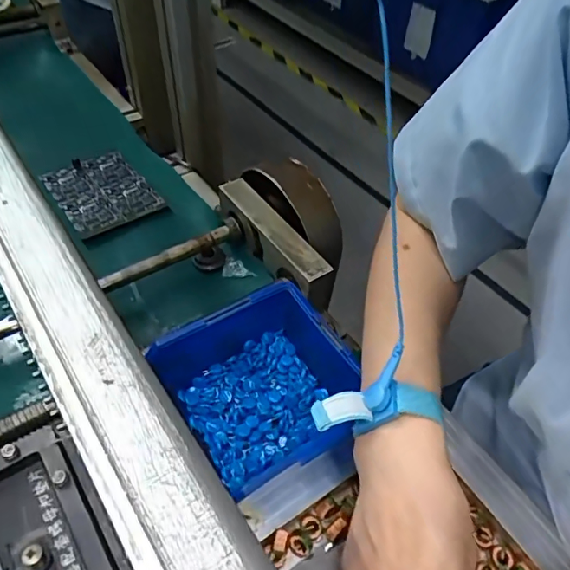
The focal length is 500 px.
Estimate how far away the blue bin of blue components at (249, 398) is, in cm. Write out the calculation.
Endpoints: (251, 294), (351, 453)
Physical span ≈ 13.5 cm
Span in pixels = √((351 − 251)² + (453 − 294)²) = 188 px
Distance from the camera = focal length × physical span / span in pixels = 500 × 13.5 / 188 = 35.9 cm
